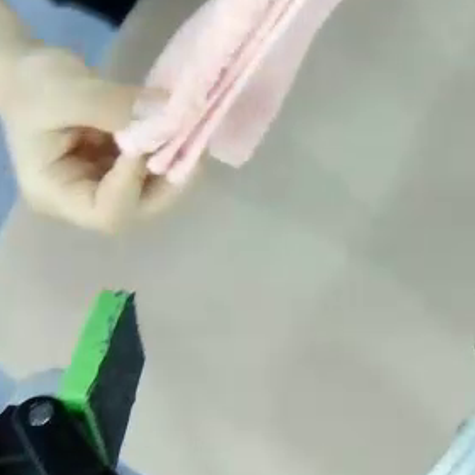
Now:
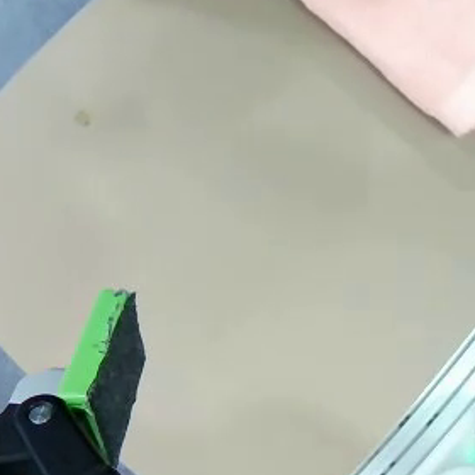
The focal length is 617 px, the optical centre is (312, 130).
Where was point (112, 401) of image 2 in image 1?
on the gripper
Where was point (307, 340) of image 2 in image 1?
[347, 379]
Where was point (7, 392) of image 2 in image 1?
hidden
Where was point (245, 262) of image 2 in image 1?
[276, 315]
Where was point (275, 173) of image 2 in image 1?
[292, 226]
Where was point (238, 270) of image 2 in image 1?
[271, 324]
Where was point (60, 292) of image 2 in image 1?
hidden
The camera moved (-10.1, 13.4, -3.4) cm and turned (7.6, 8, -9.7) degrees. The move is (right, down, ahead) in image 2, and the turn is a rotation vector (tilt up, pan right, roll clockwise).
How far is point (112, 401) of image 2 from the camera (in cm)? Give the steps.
Match in image 1: it moves with the camera, so can't triangulate
Depth ≈ 11.9 cm
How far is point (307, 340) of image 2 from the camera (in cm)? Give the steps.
Match in image 1: (347, 379)
Lens distortion: too large to triangulate
Depth ≈ 65.3 cm
